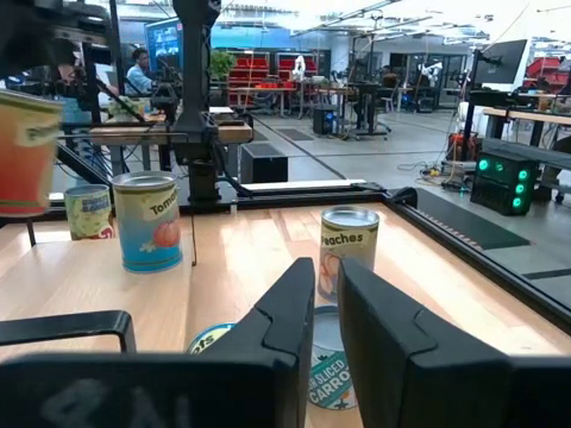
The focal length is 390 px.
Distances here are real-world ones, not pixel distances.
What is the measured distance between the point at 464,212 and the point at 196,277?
3.060 meters

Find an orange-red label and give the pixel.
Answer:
[6, 149]

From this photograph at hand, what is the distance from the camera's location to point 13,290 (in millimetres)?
388

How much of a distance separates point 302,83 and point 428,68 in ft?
5.239

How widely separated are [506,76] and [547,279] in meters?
1.558

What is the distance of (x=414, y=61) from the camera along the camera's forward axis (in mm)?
4763

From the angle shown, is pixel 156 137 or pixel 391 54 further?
pixel 391 54

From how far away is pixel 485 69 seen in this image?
9.714 ft

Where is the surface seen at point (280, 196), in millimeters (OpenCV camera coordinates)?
(-11, -36, 803)

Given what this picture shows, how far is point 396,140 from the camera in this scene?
192.36 inches

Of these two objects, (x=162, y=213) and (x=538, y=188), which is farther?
(x=538, y=188)

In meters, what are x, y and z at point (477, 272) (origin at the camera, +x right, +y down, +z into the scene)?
(0.265, 0.081, 0.522)

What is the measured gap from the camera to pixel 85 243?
0.505 metres

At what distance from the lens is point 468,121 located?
10.977 ft

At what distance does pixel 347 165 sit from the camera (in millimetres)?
3712

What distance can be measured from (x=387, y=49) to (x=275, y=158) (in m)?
3.596

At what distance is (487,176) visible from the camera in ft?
10.465

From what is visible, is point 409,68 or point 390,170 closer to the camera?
point 390,170
